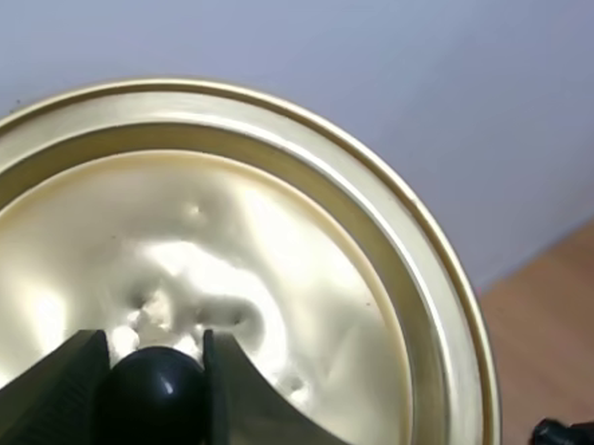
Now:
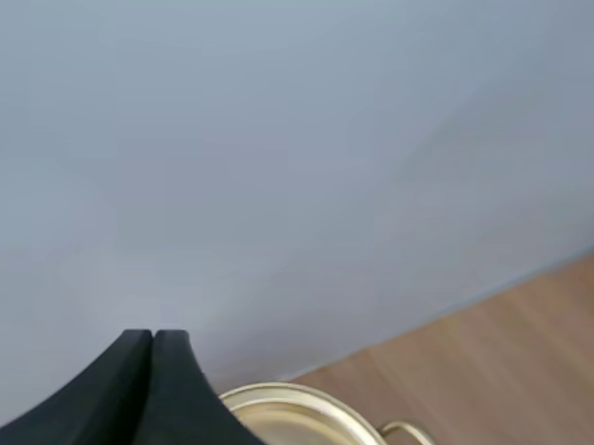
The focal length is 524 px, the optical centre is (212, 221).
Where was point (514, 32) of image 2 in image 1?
[378, 96]
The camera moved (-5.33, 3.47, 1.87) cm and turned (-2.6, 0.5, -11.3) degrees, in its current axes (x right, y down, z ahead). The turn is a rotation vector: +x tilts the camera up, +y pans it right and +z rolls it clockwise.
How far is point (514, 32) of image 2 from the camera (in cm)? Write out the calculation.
In image 1: (378, 96)
Lens distortion: small
With the camera's turn undone = (378, 96) rotated by (2.6, -0.5, 11.3) degrees = (398, 106)
Shift in x = 398 - 514 = -116 px
Pixels from centre = 398 - 212 = 186 px
Depth = (focal length × move right - pixels from centre × move ahead) / shift = (524 × (-5.33) - 186 × 1.87) / (-116) = (-2792.92 - 347.82) / (-116) = -3140.74 / (-116) = 27.1 cm
